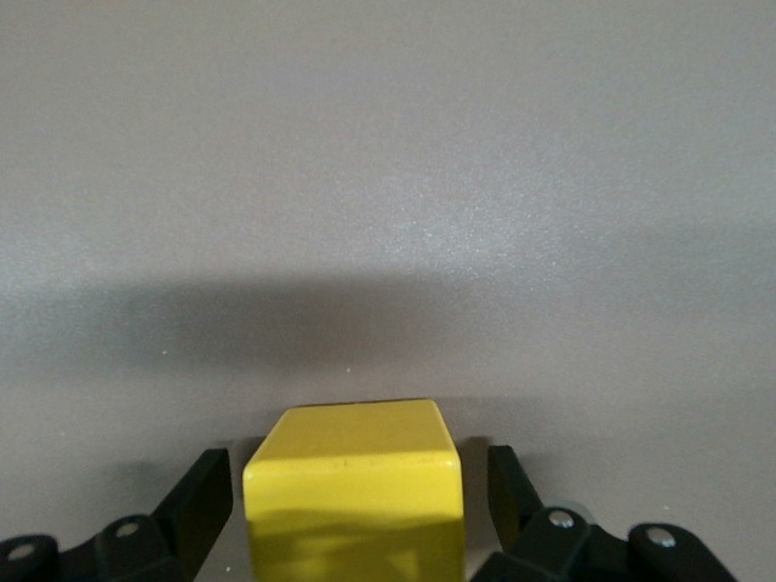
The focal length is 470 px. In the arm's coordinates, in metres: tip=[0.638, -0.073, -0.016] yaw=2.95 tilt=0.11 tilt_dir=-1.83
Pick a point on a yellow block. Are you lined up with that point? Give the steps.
Yellow block: at (354, 497)
Going straight down, the gripper lands at: (360, 463)
Error right in the image ≈ 0.002 m
Error up in the image ≈ 0.013 m (as if seen from straight overhead; perspective puts the point's pixel below the landing spot)
Image right, in the arm's axes = (cos(yaw), sin(yaw)) = (cos(2.95), sin(2.95)) = (-0.982, 0.190)
Image up, in the arm's axes = (-sin(yaw), cos(yaw)) = (-0.190, -0.982)
Move = error right × image right + error up × image up = 0.002 × (-0.982, 0.190) + 0.013 × (-0.190, -0.982) = (-0.004, -0.012) m
Target = tip + move = (0.638, -0.073) + (-0.004, -0.012) = (0.634, -0.085) m
Length of the move = √((-0.004)² + (-0.012)²) = 0.013 m
Lined up (within 0.02 m)? 0.013 < 0.02, so yes
